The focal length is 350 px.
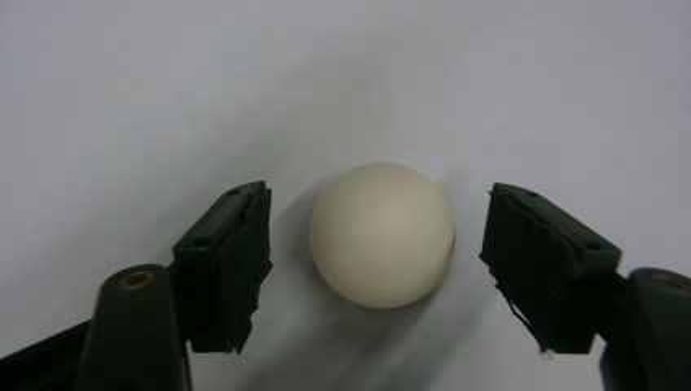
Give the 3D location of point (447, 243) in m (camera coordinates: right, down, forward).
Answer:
(0.025, 0.012, 0.086)

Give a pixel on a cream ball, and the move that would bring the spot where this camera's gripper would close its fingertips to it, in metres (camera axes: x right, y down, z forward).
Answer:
[383,235], offset (-0.002, 0.002, -0.033)

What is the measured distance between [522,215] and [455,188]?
0.045 meters

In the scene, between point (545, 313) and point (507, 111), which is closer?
point (545, 313)

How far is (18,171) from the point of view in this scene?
117mm

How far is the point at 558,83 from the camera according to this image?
0.140m

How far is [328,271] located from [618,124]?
12.9cm

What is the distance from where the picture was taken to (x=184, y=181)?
119mm

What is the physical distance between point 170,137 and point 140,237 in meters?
0.036

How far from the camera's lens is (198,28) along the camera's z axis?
13.8 cm

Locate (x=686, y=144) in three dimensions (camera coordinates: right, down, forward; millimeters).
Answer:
(132, -20, 135)

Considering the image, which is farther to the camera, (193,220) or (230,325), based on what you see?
(193,220)

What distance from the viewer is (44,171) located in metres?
0.117

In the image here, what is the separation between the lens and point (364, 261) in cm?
8.1

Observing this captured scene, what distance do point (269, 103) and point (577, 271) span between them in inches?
4.23

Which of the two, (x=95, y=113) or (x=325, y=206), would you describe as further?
(x=95, y=113)

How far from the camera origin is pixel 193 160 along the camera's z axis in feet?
0.398

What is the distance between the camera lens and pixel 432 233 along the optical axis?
83 millimetres
